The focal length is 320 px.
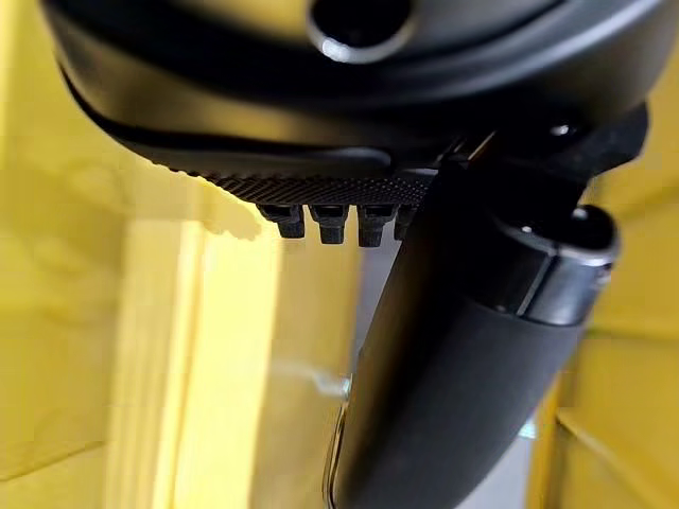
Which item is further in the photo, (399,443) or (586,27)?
(399,443)

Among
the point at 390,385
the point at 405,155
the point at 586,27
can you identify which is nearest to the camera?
the point at 586,27

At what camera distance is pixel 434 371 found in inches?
2.86

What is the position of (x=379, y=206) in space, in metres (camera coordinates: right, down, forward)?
(0.009, -0.023, 0.121)

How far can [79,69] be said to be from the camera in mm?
46

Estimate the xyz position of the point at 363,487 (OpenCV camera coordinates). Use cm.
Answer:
(0.2, 6.2, 9.2)

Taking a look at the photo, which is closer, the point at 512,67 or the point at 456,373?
the point at 512,67

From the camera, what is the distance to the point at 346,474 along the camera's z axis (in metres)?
0.10

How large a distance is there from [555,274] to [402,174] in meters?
0.04

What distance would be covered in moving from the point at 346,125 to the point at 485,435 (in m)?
0.07

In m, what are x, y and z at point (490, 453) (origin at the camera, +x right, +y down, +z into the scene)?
(0.033, 0.046, 0.080)

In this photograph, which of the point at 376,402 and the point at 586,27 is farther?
the point at 376,402

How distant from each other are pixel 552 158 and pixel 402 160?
2.6cm

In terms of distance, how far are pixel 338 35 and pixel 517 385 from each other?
0.07 metres

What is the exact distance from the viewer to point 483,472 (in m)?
0.08

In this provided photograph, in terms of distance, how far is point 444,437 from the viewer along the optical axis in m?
0.08

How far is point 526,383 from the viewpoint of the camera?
69 millimetres

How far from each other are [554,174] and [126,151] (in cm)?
26.5

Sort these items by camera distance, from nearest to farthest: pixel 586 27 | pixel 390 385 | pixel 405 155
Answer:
pixel 586 27 < pixel 405 155 < pixel 390 385

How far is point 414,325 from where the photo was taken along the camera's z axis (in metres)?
0.07

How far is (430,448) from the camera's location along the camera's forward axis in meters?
0.08

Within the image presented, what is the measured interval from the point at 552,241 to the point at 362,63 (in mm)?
41

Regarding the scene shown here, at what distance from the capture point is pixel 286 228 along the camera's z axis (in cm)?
14.2
